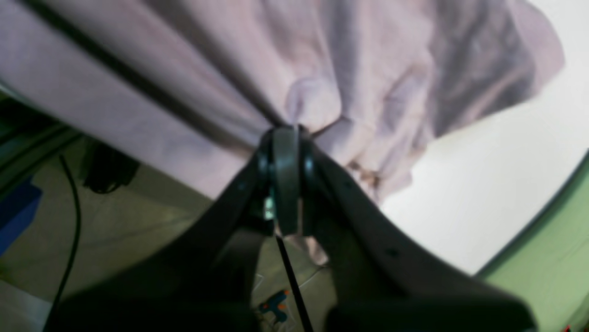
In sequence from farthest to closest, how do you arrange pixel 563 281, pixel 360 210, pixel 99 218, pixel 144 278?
1. pixel 99 218
2. pixel 563 281
3. pixel 360 210
4. pixel 144 278

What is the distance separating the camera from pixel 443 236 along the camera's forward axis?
0.714ft

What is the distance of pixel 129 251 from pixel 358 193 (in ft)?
3.464

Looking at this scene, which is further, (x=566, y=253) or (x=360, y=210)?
(x=566, y=253)

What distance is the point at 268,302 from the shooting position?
1.141m

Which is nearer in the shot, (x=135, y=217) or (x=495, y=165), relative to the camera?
(x=495, y=165)

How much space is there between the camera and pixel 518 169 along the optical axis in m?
0.208

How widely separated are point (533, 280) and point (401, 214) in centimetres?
25.4

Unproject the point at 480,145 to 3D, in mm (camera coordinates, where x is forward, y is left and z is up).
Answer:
(184, -136, 16)

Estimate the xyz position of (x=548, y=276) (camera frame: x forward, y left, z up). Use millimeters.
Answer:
(312, -320, -139)

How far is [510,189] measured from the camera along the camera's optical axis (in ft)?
0.708

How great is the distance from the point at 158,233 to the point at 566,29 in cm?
103.8

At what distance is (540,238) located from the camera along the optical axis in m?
0.254

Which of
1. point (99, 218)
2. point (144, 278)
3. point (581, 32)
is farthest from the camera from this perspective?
point (99, 218)

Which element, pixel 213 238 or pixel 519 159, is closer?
pixel 213 238

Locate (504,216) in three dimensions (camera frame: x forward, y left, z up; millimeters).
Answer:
(230, -192, -46)

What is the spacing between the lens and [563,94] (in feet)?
0.610

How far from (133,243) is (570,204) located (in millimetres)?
1077

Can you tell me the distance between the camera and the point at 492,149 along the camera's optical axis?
0.621 feet

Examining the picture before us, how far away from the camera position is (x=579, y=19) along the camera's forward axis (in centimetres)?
16.1

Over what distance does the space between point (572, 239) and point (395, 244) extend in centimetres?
37.8

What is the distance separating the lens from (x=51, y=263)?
2.709ft

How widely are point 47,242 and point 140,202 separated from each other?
314 mm
